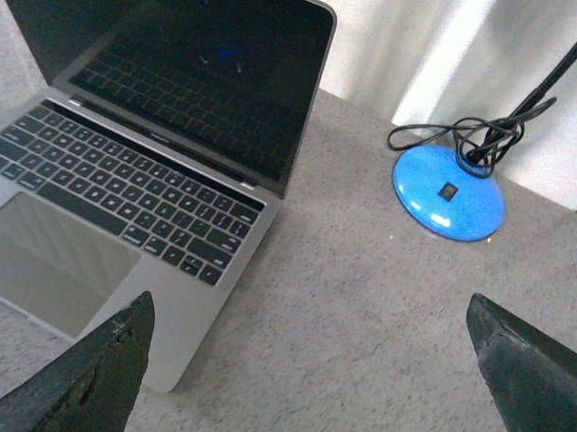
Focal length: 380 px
Right now, the laptop is 0.318 metres from the gripper tips.
